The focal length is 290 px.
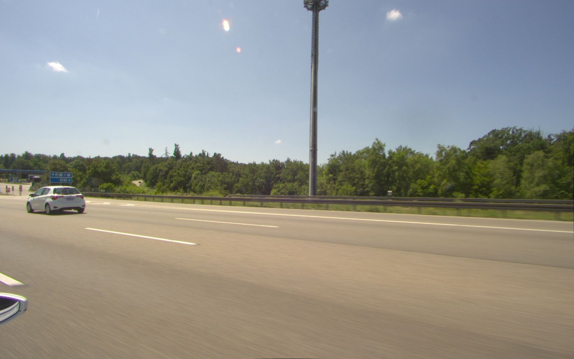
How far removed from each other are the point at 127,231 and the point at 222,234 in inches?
133

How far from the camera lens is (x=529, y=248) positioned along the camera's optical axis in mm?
7114

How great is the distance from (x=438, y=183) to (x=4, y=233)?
50.8m

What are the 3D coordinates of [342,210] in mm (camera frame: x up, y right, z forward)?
(-1664, 3768, 19948)

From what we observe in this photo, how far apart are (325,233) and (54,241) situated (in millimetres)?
7719

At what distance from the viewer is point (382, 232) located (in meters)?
9.63

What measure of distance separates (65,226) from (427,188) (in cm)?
4902

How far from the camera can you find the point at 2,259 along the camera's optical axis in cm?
603

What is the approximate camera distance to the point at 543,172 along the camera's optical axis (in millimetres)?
40428

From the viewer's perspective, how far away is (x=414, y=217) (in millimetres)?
14916

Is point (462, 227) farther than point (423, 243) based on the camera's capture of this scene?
Yes

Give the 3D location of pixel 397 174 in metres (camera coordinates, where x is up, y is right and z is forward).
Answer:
(1.67, 18.46, 49.25)

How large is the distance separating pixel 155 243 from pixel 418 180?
47.9 m

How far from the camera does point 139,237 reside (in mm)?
8395

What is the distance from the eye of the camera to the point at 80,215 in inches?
573

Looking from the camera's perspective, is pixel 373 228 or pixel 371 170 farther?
pixel 371 170

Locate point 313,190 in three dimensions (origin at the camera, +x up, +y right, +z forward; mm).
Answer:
(-889, 4571, 50949)

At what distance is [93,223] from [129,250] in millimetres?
6117

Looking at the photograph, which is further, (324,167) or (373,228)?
(324,167)

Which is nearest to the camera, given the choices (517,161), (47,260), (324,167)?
(47,260)

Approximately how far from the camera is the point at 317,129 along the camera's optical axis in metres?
51.6

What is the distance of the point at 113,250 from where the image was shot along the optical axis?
6.85 metres

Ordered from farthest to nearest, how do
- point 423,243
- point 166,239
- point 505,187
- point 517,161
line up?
point 517,161
point 505,187
point 166,239
point 423,243
